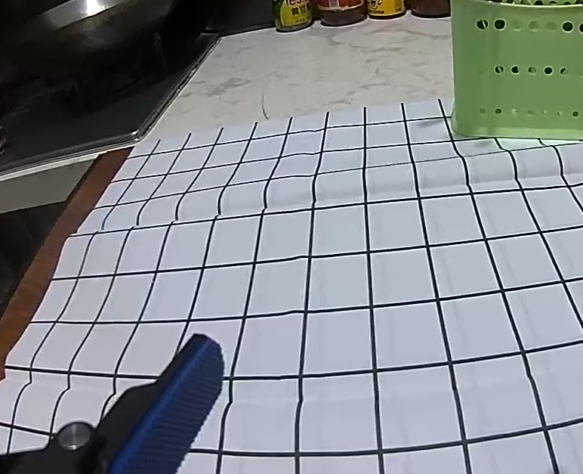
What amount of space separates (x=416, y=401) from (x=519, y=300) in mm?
89

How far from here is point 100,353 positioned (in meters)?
0.287

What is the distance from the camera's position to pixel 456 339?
23.8 cm

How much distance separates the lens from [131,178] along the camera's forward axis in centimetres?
46.5

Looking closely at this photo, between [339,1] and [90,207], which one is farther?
[339,1]

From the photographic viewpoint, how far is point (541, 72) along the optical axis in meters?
0.328

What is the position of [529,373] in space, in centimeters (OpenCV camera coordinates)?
(11.8, 7.3, 20.8)

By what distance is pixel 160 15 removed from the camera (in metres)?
0.649

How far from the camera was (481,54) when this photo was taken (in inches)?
13.32

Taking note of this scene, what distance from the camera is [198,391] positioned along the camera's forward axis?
103 mm

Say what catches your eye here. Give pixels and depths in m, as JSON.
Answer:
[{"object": "green perforated utensil holder", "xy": [527, 65], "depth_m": 0.329}, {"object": "wok", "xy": [100, 20], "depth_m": 0.580}, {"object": "checked cloth", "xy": [410, 277], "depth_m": 0.282}]

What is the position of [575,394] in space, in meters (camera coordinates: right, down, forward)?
(0.135, 0.082, 0.190)

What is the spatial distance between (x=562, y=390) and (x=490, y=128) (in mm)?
260

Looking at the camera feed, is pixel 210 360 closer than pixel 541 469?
Yes

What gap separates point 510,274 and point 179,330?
212 millimetres

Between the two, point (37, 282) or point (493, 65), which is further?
point (37, 282)

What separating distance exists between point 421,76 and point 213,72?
33.1 cm

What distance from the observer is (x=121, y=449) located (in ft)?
0.247
